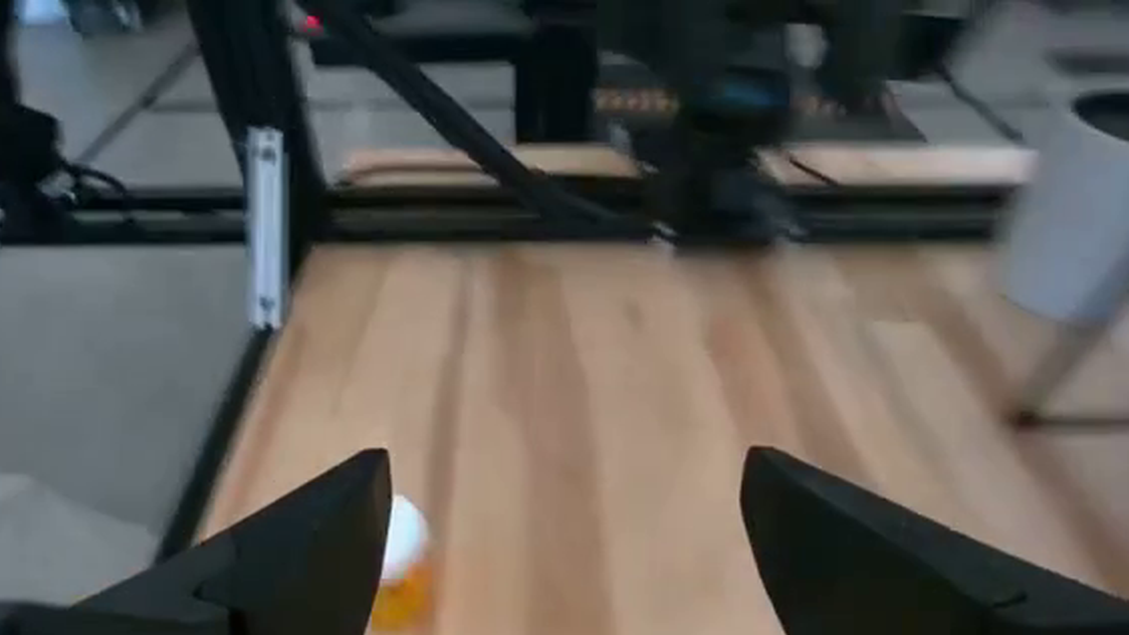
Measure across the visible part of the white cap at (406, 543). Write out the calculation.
Real size ≈ 3.3 cm
Endpoints: (401, 578), (412, 504)
Size in the image = √((412 − 401)² + (578 − 504)²) = 75 px
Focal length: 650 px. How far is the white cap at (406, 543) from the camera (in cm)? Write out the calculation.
Depth = focal length × real size ÷ size in the image = 650 × 3.3 ÷ 75 = 28.6 cm
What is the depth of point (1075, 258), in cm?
45.3
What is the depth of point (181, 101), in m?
2.73
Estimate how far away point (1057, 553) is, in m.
0.35
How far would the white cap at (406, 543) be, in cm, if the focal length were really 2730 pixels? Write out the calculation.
Depth = focal length × real size ÷ size in the image = 2730 × 3.3 ÷ 75 = 120.1 cm
